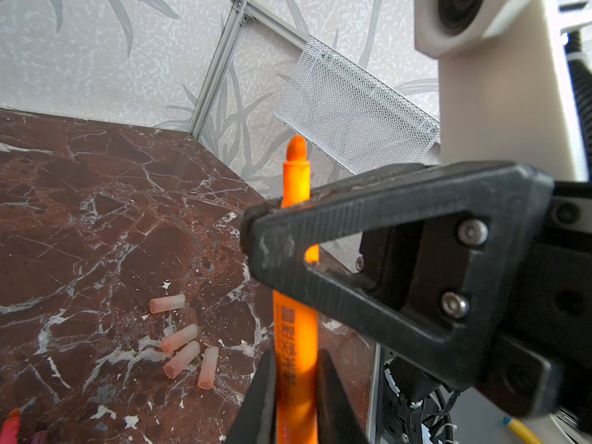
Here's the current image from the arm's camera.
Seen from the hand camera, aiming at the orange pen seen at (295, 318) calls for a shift up.
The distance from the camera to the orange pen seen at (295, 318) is 77 mm.
